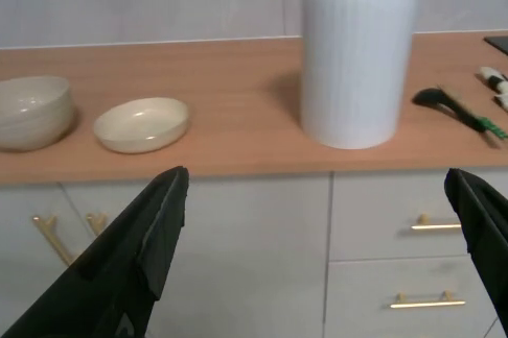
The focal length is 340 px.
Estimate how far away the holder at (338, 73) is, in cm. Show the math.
Physical size: about 12.8 cm
Endpoints: (302, 73), (405, 74)
Apparent size = sqrt((405 - 302)^2 + (74 - 73)^2) = 103 px
Distance = focal length * physical size / apparent size = 340 * 12.8 / 103 = 42.3 cm
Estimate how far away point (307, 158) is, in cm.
44.9
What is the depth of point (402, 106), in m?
0.556
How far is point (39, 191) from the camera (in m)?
0.482
